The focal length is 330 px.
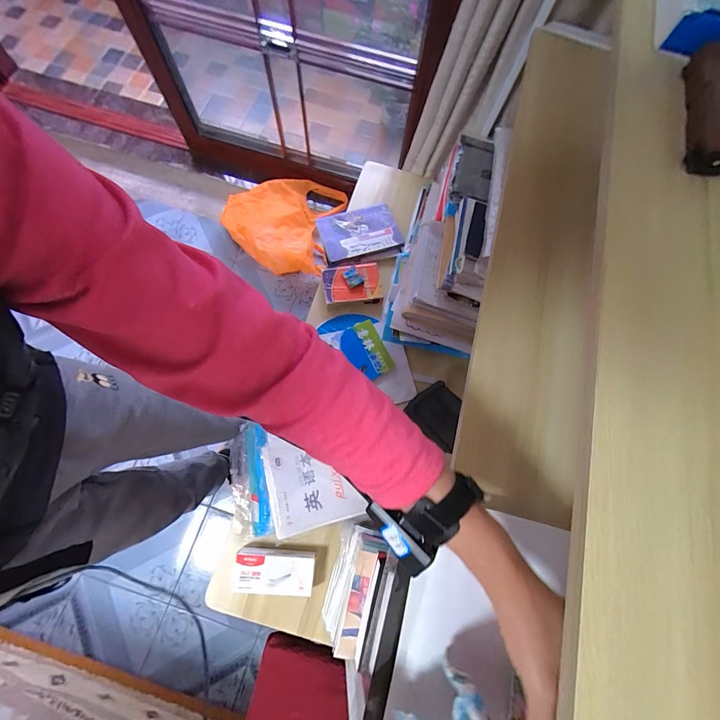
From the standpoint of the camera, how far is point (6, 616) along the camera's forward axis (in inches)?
41.01

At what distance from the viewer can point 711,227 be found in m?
0.238

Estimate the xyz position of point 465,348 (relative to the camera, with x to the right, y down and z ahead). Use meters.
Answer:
(0.242, -0.027, 0.761)

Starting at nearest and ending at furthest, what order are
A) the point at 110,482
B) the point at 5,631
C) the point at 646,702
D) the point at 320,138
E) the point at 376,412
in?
the point at 646,702, the point at 376,412, the point at 110,482, the point at 5,631, the point at 320,138

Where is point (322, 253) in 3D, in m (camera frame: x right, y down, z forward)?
(-0.160, -0.453, 1.411)

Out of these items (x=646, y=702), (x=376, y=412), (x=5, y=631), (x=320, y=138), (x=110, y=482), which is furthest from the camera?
(x=320, y=138)

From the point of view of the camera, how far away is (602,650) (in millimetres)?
158

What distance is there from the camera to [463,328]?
712 mm

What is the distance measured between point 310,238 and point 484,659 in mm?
1396

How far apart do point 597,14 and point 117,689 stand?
1933 mm

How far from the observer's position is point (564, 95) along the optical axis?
701 millimetres

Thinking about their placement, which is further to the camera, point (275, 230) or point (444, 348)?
point (275, 230)

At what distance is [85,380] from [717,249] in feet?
2.355

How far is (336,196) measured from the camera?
145.1cm

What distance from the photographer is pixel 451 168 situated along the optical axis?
75.4 centimetres

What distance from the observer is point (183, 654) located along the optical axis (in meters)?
1.046

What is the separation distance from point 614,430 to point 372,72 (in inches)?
48.82

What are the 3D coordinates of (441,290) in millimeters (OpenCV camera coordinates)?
(166, -143, 681)

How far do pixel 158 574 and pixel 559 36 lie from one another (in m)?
1.720

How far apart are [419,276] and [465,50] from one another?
0.437m

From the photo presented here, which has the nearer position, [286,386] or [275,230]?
[286,386]

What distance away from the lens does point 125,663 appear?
102.5 centimetres

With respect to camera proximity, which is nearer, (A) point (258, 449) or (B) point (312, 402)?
(B) point (312, 402)
